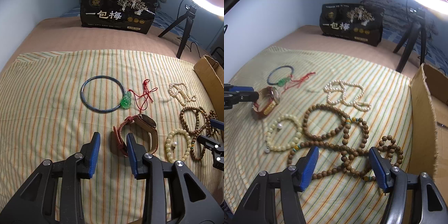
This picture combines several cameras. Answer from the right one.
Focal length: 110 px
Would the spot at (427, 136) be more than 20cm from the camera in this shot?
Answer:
no
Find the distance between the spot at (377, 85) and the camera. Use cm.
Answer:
~18.4cm
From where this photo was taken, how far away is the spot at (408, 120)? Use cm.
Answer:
~14.2cm
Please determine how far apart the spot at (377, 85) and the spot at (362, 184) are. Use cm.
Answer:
~16.7cm
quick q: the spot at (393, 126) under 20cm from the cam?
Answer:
yes
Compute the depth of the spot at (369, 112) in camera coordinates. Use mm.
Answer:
~153mm
